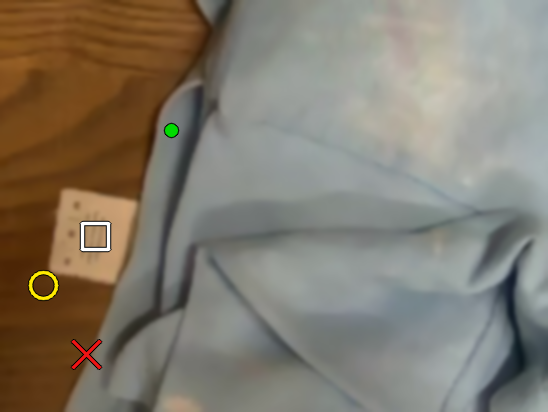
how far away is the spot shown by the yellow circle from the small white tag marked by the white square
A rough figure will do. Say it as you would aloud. Two centimetres.
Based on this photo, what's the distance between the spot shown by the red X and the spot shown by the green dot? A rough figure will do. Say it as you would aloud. Seven centimetres.
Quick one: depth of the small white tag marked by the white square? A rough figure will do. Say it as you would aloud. Twenty-two centimetres.
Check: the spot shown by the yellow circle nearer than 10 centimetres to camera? Nope.
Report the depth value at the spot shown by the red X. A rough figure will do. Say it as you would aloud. Twenty-two centimetres.
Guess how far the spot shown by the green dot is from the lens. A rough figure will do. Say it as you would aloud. Twenty-two centimetres.
